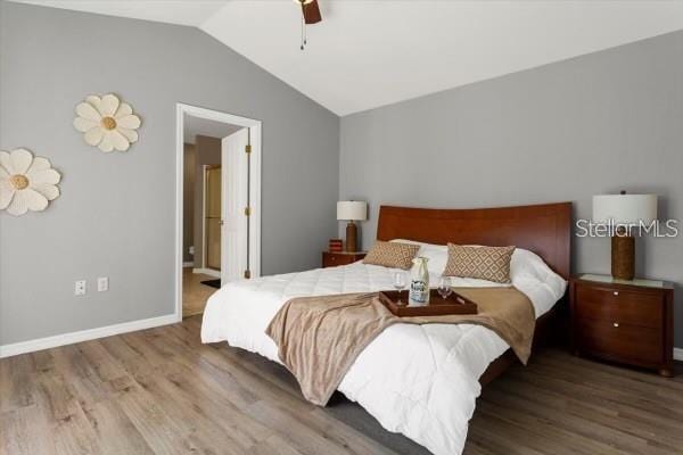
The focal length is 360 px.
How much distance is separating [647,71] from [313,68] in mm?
3047

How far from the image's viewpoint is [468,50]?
10.9 feet

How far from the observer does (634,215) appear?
8.48ft

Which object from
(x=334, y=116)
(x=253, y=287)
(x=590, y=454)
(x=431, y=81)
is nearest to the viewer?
(x=590, y=454)

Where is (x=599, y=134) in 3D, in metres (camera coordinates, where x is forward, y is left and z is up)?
(3.07, -2.19, 0.79)

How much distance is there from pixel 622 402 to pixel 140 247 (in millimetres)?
3858

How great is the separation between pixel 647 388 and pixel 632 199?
4.17 feet

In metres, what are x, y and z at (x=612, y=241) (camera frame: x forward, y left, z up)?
(2.85, -2.14, -0.11)

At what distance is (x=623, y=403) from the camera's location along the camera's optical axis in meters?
2.15

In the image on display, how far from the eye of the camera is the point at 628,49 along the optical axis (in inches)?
115

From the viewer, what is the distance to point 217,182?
6336 millimetres

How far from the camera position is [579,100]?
3.16 metres

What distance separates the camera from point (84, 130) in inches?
119

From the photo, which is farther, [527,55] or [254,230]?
[254,230]

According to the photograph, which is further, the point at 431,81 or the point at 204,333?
the point at 431,81

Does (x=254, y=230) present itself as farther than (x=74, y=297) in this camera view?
Yes

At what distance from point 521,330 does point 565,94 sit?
2315 millimetres

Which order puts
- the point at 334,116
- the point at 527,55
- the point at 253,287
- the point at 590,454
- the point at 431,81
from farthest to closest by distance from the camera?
the point at 334,116, the point at 431,81, the point at 527,55, the point at 253,287, the point at 590,454

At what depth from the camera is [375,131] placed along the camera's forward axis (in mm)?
4680

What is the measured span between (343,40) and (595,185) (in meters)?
2.64

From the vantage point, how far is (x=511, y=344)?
1950mm

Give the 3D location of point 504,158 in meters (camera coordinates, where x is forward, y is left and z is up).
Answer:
(3.62, -1.63, 0.69)

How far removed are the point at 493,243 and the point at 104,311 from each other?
3.64 metres
